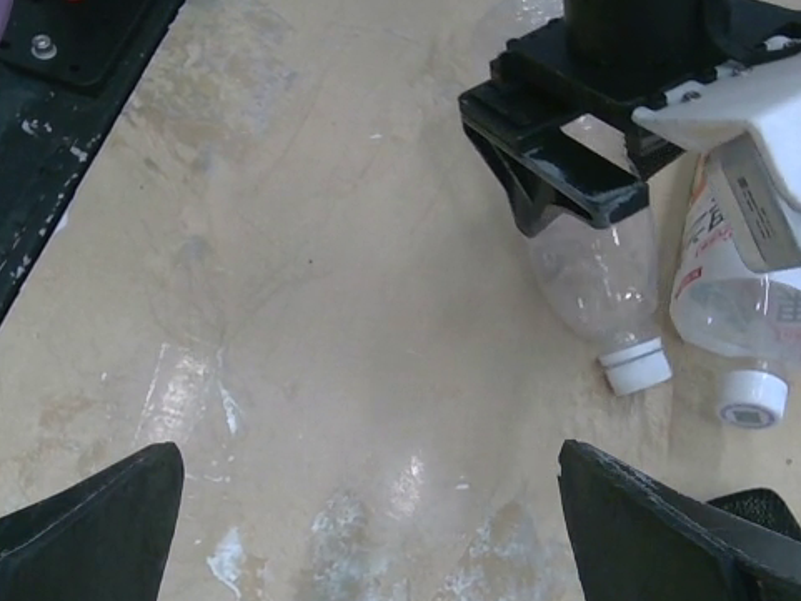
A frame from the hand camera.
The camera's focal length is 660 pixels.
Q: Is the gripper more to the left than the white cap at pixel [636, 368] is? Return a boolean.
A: true
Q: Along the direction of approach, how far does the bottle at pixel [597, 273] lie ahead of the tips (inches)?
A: about 8.2 inches
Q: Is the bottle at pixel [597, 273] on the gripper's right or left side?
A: right
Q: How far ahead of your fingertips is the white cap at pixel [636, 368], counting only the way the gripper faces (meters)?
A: about 0.141 meters
